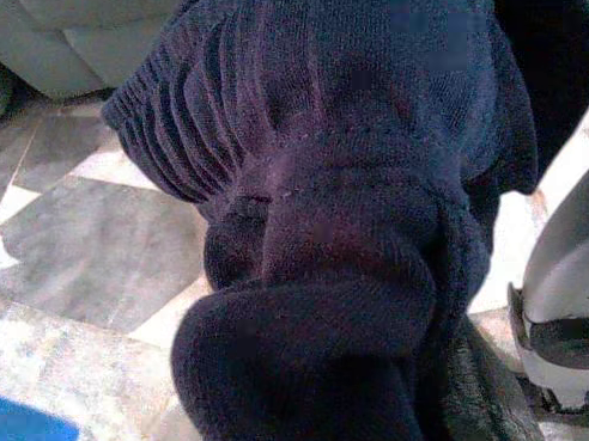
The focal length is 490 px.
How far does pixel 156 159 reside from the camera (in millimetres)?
132

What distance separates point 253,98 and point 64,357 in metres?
0.926

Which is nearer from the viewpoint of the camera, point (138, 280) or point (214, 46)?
point (214, 46)

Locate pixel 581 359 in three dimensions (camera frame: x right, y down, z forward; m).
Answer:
(0.234, 0.113, 0.377)

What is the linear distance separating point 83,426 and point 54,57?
0.761 metres

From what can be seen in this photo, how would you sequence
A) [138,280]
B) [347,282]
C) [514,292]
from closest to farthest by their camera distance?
[347,282] → [514,292] → [138,280]

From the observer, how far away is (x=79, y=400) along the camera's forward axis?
82.4 cm

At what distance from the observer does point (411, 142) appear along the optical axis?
6.9 centimetres

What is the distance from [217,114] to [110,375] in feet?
2.769

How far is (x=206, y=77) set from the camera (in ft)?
0.324

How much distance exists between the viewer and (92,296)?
0.926 metres

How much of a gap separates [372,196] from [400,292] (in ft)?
0.044

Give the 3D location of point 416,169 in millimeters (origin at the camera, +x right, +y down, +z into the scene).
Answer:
(17, -7, 67)

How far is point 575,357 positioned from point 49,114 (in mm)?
1256

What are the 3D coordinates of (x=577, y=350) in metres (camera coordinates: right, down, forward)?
(0.227, 0.105, 0.371)

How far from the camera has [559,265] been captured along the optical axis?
0.331 metres

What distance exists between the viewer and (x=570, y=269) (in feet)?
1.058

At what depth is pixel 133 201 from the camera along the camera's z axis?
40.43 inches

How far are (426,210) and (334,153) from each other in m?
0.016

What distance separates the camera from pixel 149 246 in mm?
957

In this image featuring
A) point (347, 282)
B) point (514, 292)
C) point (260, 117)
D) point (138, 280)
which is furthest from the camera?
point (138, 280)

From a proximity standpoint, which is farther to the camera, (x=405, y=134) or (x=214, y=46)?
(x=214, y=46)

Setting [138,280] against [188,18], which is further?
[138,280]
